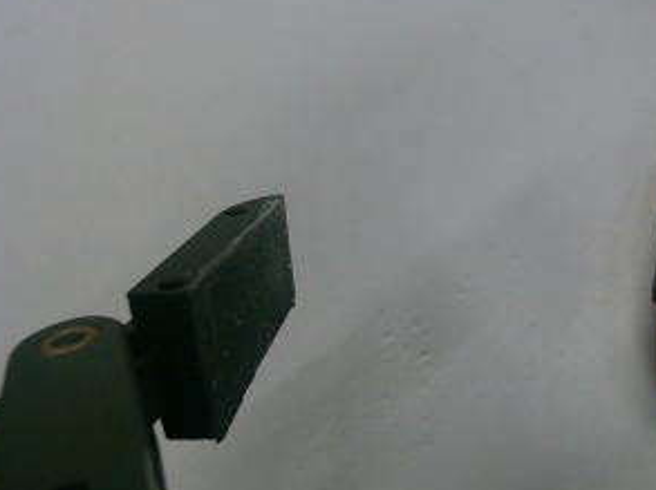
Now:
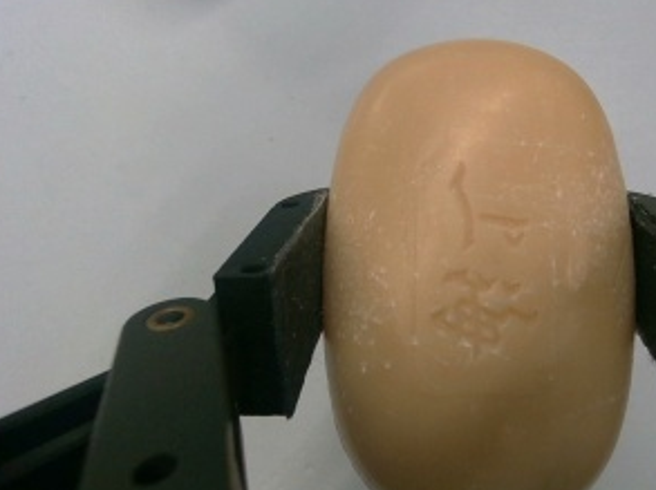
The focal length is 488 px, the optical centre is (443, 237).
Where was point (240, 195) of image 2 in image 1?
[479, 16]
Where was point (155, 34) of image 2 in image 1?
out of view
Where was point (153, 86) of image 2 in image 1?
out of view
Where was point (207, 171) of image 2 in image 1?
out of view
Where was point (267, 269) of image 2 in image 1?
on the gripper
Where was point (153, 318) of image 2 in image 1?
on the gripper
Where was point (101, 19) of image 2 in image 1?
out of view
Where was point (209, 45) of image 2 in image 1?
out of view
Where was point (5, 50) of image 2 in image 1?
out of view
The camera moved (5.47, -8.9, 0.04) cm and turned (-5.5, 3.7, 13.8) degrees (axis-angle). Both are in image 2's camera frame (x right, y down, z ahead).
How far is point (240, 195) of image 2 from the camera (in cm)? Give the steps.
Match in image 1: (479, 16)
Lens distortion: small
Corrected for the turn = (479, 16) rotated by (5.5, -3.7, -13.8) degrees = (386, -42)
Disparity in y = -42 - 195 = -237 px
Pixels from centre = -42 - 237 = -279 px
Depth = (focal length × move down - pixels from centre × move ahead) / disparity = (488 × (-8.9) - (-279) × 0.04) / (-237) = (-4343.2 - (-11.16)) / (-237) = -4332.04 / (-237) = 18.3 cm
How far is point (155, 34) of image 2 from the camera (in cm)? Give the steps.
Match in image 1: out of view, so can't triangulate
Depth ≈ 20.0 cm
